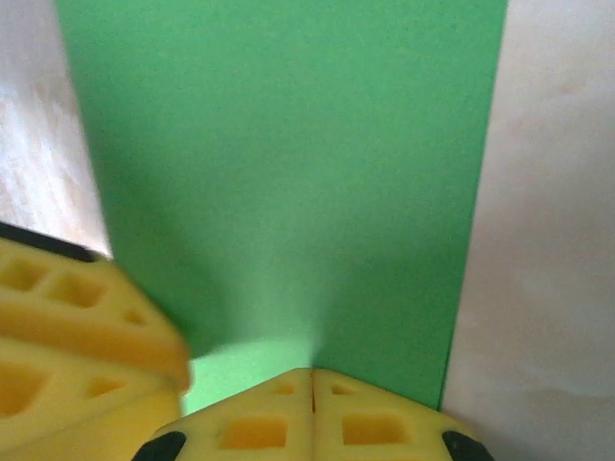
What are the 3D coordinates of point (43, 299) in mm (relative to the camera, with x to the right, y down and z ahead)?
(-54, 14, 81)

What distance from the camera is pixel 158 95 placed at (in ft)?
0.312

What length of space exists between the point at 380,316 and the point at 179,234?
0.196 ft

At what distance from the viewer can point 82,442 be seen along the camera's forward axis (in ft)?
0.210

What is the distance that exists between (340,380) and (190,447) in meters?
0.033

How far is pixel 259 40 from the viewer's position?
0.073 meters

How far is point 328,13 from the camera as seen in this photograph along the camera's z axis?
2.48 inches

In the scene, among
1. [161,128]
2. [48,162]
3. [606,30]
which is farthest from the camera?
[48,162]

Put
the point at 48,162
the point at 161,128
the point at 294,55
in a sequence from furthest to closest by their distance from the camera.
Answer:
1. the point at 48,162
2. the point at 161,128
3. the point at 294,55

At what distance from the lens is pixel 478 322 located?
6.1cm

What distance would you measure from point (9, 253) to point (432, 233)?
0.090 m

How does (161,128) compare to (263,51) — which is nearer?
(263,51)

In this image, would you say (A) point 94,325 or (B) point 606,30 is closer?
(B) point 606,30

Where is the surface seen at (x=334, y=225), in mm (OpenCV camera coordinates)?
(5, -1, 74)

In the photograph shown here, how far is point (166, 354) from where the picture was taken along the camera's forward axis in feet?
0.280

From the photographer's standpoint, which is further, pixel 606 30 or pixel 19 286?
pixel 19 286

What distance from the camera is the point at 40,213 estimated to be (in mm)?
213

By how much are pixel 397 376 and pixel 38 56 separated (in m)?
0.172

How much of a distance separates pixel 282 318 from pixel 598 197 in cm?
6.5

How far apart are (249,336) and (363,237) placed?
4.8cm

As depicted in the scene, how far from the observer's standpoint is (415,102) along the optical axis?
5.8 cm

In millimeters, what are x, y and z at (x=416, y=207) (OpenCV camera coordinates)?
(17, -4, 63)

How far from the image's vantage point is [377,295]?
7.2cm
